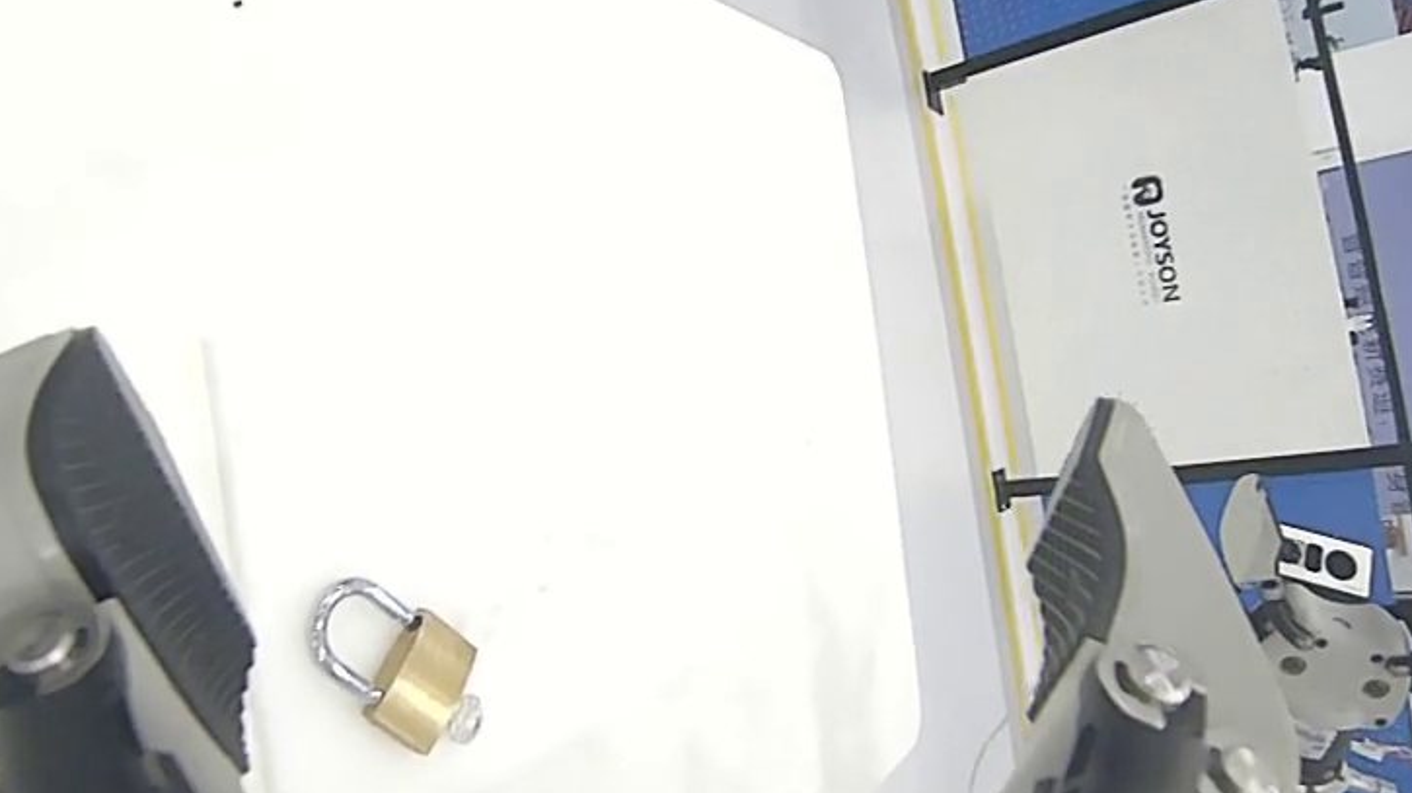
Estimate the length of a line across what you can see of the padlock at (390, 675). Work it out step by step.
Real size ≈ 4.2 cm
Endpoints: (366, 709), (435, 617)
Size in pixels = √((435 − 366)² + (709 − 617)²) = 115 px
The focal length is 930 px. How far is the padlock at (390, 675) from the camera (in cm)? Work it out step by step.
Distance from the camera = focal length × real size ÷ size in pixels = 930 × 4.2 ÷ 115 = 34.0 cm
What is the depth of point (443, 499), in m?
0.393
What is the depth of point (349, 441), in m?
0.359
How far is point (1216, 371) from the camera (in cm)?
281.1
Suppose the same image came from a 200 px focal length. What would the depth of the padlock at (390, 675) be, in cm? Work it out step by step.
Distance from the camera = focal length × real size ÷ size in pixels = 200 × 4.2 ÷ 115 = 7.3 cm
